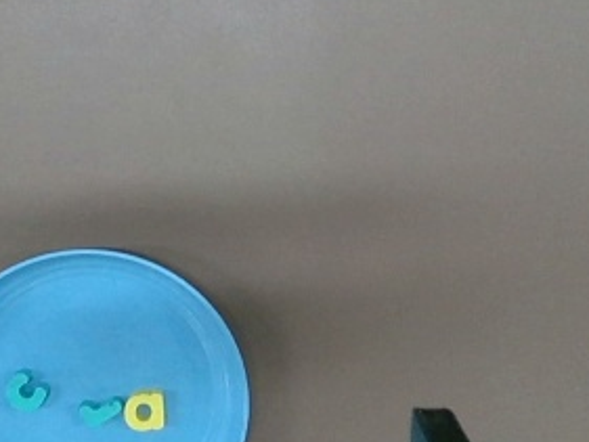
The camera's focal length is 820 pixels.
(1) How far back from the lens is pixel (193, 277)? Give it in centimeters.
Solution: Roughly 52.7 cm.
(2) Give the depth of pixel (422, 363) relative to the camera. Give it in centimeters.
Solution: About 55.7 cm.
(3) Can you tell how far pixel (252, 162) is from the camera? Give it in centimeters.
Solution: Depth: 51.8 cm.
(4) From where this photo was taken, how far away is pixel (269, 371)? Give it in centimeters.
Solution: Around 54.5 cm.
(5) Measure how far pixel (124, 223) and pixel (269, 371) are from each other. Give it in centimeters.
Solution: Looks like 13.5 cm.
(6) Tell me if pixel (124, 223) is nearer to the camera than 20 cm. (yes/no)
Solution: No
